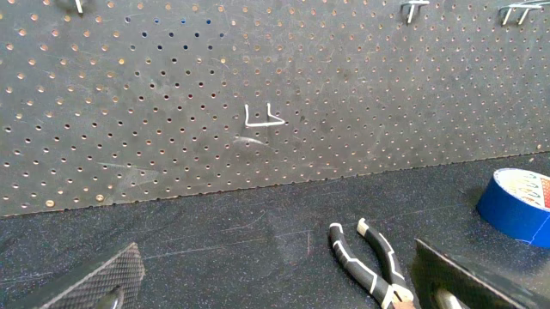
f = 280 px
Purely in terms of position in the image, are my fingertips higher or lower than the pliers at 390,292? higher
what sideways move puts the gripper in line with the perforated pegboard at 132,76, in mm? left by 159 mm
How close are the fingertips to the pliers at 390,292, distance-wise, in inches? 7.7 in
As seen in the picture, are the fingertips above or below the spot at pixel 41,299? above
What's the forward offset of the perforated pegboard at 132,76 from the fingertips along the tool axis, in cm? 21.8 cm
